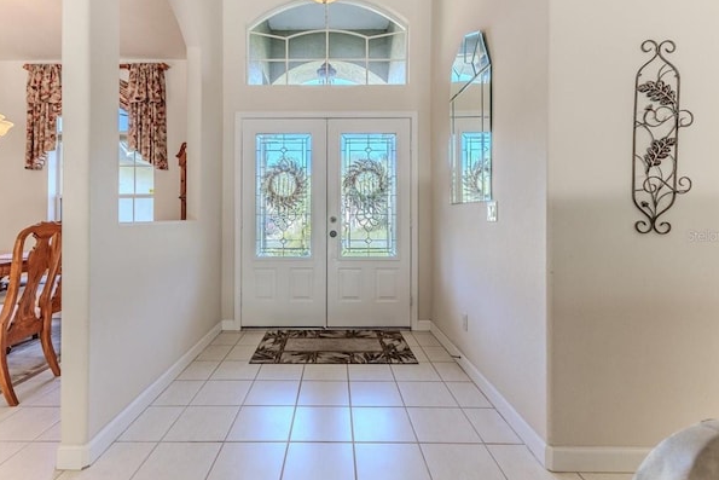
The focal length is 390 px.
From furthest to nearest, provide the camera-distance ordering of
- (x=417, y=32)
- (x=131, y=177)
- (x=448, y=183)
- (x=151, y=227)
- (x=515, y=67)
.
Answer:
1. (x=131, y=177)
2. (x=417, y=32)
3. (x=448, y=183)
4. (x=151, y=227)
5. (x=515, y=67)

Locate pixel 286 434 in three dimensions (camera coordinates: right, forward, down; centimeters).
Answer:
(-36, 196, 98)

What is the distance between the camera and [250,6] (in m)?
3.84

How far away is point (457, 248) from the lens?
303 cm

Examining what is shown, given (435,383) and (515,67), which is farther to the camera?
(435,383)

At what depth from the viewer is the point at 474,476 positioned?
165cm

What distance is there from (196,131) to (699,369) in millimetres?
3506

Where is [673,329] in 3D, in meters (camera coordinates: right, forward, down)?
(1.35, 1.66, 0.38)

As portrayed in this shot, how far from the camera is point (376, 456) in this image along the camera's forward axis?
1.79m

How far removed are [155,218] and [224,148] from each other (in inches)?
59.2

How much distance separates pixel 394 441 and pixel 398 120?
2.96 m

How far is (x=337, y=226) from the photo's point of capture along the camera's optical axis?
3933 mm

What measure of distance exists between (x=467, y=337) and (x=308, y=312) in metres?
1.73

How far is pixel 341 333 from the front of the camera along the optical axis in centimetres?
382

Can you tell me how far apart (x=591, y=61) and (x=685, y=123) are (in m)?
0.47

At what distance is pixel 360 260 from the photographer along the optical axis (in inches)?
155

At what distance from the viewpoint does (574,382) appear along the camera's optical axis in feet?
5.52

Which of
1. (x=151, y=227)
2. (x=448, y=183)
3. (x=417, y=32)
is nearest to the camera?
(x=151, y=227)

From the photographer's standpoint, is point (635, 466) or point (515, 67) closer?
point (635, 466)

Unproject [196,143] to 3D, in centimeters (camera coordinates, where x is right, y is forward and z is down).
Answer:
(-134, 320, -80)

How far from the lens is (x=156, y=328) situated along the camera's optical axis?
7.97 ft

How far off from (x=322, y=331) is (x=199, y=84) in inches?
97.6

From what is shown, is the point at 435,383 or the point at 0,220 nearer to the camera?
the point at 435,383
